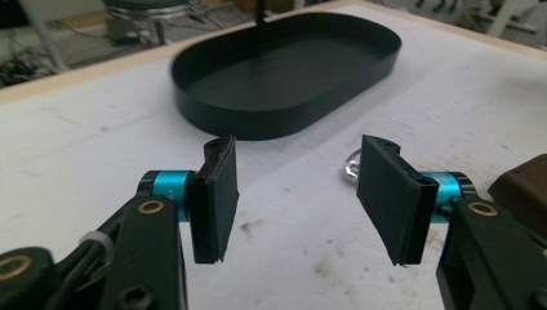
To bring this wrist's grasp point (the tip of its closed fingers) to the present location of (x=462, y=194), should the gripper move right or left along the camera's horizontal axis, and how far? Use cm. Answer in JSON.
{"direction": "right", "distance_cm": 4.5}

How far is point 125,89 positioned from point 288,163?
0.188 m

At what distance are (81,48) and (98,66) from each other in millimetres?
1839

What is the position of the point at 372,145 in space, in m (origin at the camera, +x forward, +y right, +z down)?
(0.101, 0.035, -0.004)

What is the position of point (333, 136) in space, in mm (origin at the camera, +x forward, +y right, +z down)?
(246, 52, -17)

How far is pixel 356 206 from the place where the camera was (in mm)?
192

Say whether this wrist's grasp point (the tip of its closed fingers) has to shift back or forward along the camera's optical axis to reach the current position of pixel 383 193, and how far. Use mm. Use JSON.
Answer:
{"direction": "back", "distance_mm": 22}

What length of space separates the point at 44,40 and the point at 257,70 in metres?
1.520

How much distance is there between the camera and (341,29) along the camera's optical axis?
0.406 meters

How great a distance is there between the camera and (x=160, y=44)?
112.8 cm

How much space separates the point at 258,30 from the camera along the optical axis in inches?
13.49

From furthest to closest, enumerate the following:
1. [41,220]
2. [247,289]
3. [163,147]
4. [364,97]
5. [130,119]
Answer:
[364,97] → [130,119] → [163,147] → [41,220] → [247,289]

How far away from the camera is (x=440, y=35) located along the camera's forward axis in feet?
1.467

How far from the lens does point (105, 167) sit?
206 millimetres

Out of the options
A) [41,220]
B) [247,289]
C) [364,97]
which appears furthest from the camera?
[364,97]

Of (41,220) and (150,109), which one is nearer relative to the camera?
(41,220)

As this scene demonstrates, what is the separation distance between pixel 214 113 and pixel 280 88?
104 millimetres

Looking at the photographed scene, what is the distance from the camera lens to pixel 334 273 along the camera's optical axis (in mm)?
157

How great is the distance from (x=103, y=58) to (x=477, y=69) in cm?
188.0

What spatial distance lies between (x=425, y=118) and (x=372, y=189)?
212 millimetres

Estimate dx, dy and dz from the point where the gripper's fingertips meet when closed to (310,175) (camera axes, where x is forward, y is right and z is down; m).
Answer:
(0.097, 0.018, 0.007)

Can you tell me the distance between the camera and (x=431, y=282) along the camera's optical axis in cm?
15.6

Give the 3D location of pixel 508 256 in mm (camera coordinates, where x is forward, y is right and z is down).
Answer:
(56, 47, 20)

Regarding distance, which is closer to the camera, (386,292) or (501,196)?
(386,292)

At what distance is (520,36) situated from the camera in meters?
2.470

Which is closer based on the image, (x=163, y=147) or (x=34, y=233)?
(x=34, y=233)

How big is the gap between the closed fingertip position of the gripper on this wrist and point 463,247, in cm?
6.2
